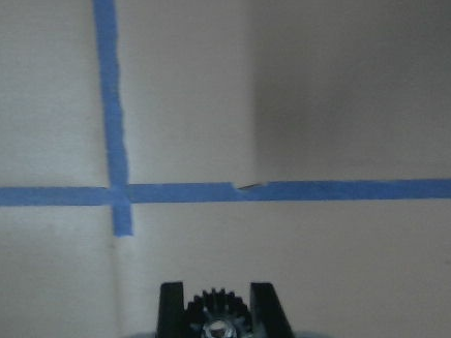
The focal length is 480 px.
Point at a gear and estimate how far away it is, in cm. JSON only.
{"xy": [218, 323], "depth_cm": 14.0}
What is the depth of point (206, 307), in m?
0.139
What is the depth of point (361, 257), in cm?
23.7
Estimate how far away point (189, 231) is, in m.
0.238
